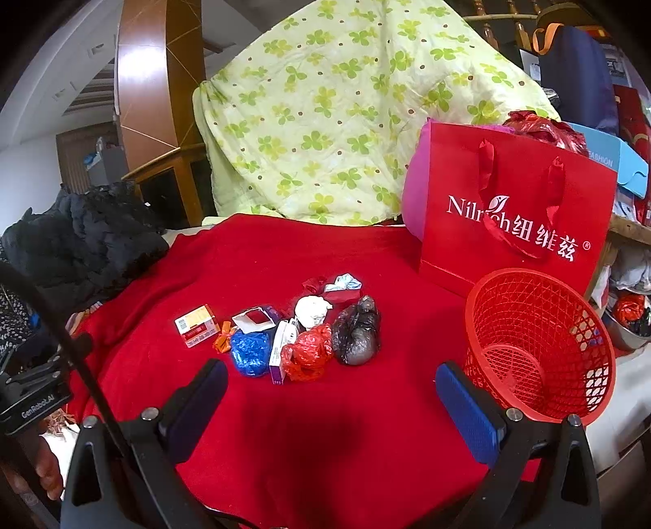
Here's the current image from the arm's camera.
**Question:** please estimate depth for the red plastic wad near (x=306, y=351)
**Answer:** 13.6 inches

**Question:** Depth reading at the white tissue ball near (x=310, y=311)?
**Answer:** 16.4 inches

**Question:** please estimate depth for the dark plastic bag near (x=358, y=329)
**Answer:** 14.1 inches

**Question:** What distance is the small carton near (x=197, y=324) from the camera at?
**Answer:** 16.5 inches

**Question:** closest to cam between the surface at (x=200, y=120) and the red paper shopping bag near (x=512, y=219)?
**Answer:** The red paper shopping bag near (x=512, y=219)

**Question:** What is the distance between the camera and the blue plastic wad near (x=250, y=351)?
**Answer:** 14.0 inches

